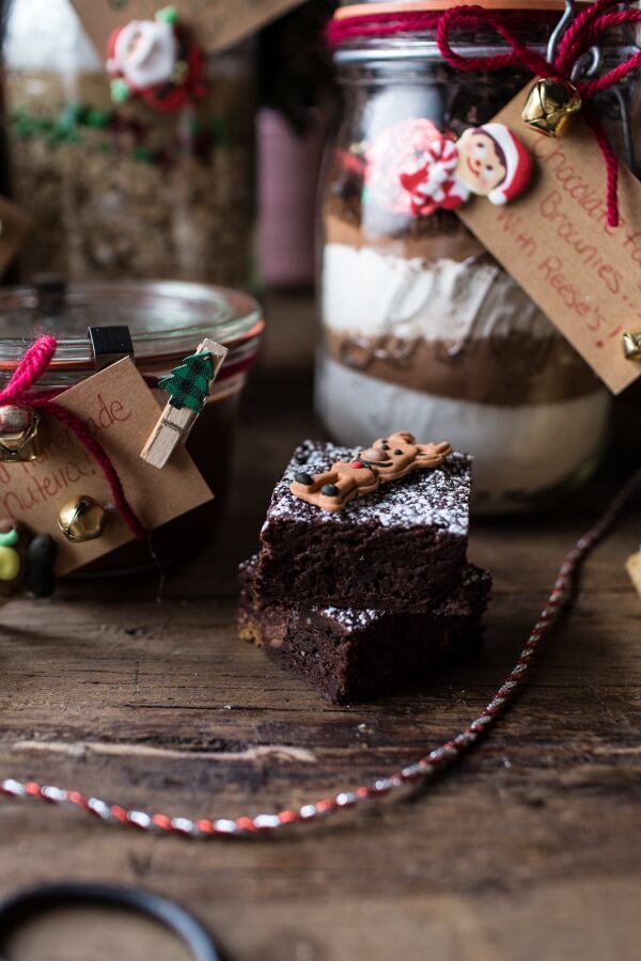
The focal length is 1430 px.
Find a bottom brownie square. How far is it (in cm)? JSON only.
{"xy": [362, 639], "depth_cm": 34.5}
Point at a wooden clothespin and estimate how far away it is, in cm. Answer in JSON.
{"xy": [184, 400], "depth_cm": 35.9}
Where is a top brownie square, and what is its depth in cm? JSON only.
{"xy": [366, 539], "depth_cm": 34.6}
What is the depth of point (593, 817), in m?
0.316
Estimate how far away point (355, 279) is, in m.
0.430
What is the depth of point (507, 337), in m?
0.414
